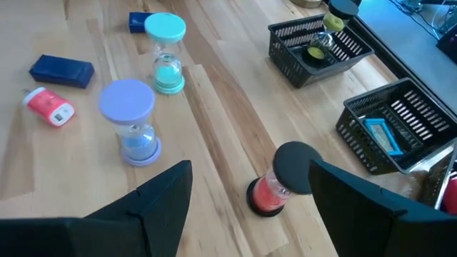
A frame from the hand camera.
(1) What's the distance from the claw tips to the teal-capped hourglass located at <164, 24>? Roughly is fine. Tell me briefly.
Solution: I'd put it at 22 centimeters.
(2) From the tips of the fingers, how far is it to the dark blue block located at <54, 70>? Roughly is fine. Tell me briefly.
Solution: 31 centimeters in a straight line.
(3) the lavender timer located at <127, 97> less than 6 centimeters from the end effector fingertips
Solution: No.
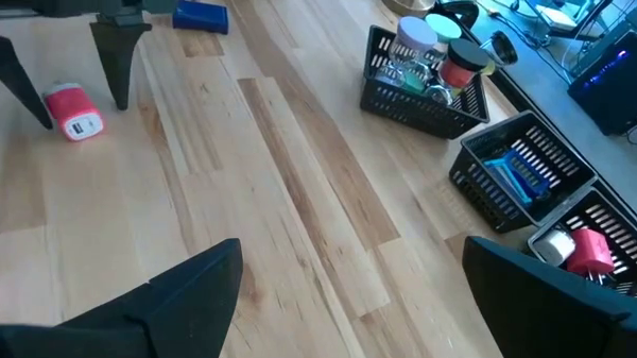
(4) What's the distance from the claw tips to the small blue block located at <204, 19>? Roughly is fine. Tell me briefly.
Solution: I'd put it at 39 centimeters.
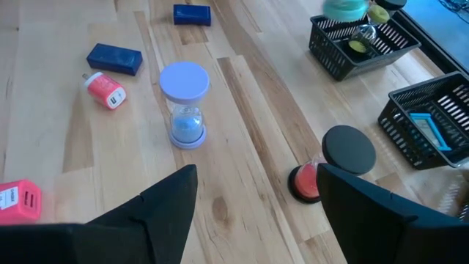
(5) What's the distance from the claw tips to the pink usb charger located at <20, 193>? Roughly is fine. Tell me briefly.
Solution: I'd put it at 23 centimeters.
